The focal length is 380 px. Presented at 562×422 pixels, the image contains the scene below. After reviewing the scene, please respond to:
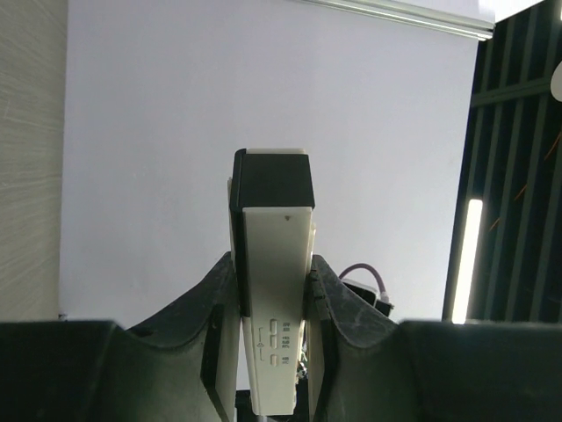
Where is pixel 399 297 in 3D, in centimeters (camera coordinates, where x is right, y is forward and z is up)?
(30.4, 97.8, -22.3)

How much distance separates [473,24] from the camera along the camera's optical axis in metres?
0.907

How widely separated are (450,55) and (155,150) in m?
0.737

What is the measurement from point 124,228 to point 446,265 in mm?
803

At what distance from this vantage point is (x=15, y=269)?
534 millimetres

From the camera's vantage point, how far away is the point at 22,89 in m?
0.519

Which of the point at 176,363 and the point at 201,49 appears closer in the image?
the point at 176,363

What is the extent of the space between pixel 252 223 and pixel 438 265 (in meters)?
0.999

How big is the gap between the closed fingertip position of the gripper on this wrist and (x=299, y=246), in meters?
0.041

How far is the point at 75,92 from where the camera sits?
0.720 meters

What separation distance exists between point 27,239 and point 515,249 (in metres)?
2.408

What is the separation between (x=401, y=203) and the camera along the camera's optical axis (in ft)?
3.104

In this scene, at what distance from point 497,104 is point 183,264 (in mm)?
2230

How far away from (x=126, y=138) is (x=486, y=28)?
0.878 meters

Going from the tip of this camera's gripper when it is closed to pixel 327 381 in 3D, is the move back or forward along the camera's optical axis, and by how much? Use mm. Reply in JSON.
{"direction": "back", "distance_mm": 79}

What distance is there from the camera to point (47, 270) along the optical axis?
0.670 m

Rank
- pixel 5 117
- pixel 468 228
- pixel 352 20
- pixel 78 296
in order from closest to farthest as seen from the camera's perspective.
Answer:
pixel 5 117 < pixel 78 296 < pixel 352 20 < pixel 468 228

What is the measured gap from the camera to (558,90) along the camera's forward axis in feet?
6.031

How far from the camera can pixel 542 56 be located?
81.50 inches

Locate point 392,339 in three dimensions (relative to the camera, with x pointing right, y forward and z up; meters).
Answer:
(0.012, 0.041, -0.014)

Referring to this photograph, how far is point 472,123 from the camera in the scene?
8.076 ft

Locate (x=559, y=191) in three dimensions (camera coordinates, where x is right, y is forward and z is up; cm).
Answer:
(142.1, 192.7, 10.1)

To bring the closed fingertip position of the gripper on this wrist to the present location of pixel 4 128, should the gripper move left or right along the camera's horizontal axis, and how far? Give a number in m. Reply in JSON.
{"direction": "left", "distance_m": 0.349}

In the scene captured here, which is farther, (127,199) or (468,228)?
(468,228)

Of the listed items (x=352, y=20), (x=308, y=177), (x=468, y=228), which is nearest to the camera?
(x=308, y=177)

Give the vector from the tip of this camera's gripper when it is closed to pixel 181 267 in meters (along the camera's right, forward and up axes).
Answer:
(-0.211, 0.670, -0.104)

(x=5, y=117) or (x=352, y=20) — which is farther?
(x=352, y=20)
